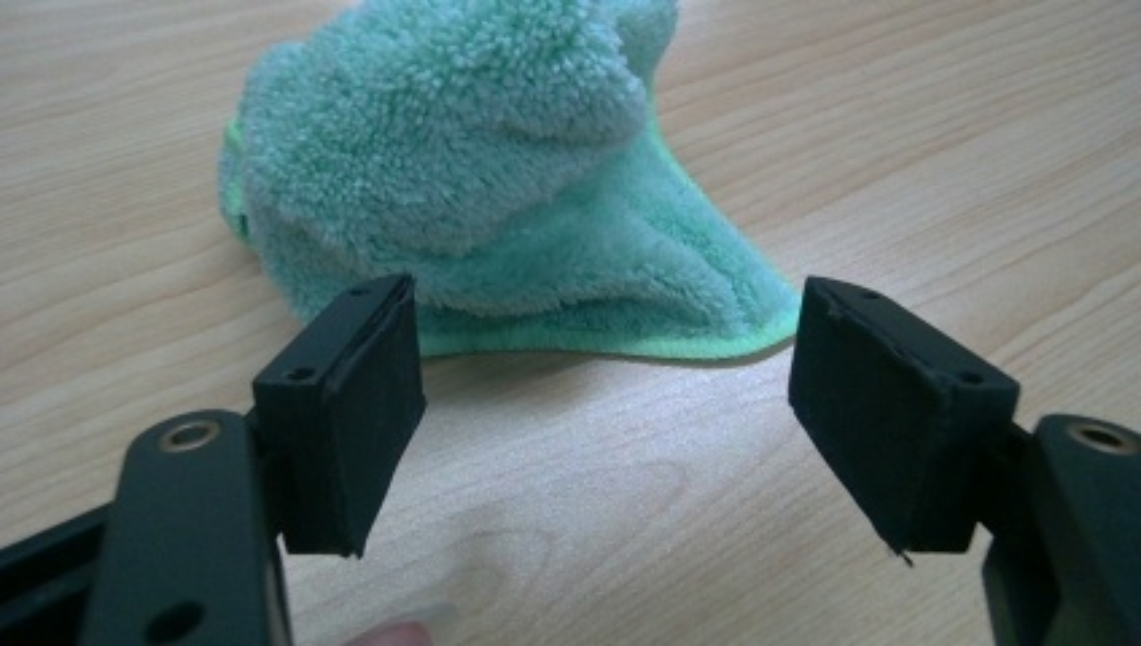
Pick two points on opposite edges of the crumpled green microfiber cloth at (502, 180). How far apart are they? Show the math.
Physical size ≈ 14.1 cm
Opposite edges: (219, 180), (690, 180)
Size in the image = 690 - 219 = 471 px
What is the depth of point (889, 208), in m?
0.195
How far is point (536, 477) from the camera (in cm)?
14.4
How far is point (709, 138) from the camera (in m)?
0.212
